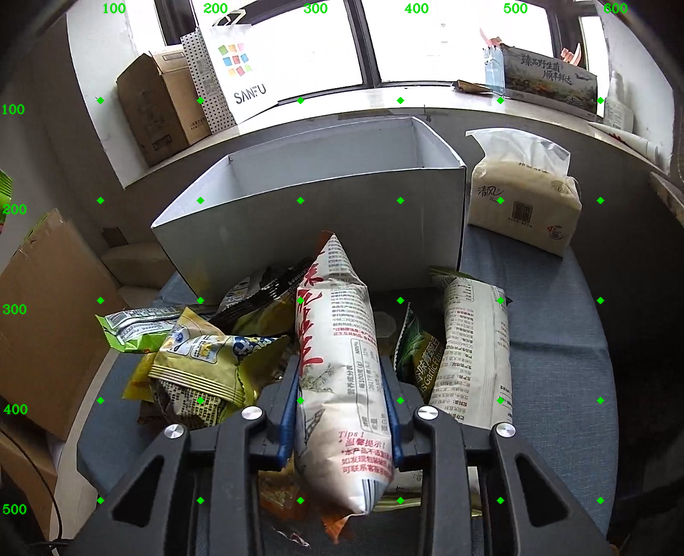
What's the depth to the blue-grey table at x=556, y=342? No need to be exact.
17cm.

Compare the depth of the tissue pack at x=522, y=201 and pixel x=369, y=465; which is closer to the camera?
Pixel x=369, y=465.

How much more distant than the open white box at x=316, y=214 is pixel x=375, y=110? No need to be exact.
14cm.

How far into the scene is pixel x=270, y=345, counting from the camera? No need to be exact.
16cm.

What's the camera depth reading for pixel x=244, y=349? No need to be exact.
15cm.

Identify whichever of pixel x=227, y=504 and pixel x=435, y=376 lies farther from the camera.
Pixel x=435, y=376.

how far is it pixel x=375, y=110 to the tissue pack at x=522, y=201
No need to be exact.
26cm.

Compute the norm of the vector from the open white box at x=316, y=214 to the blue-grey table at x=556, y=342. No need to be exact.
24cm.

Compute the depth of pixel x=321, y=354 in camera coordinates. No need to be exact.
10cm.

